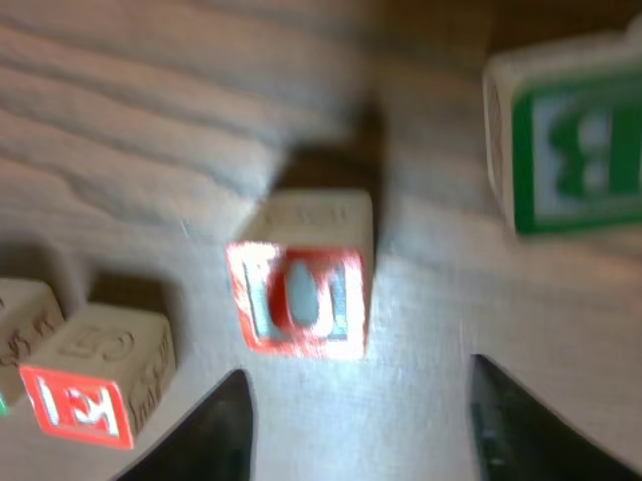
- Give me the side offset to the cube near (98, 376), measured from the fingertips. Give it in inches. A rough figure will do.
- left by 3 inches
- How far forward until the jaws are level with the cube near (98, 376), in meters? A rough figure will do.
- 0.02 meters
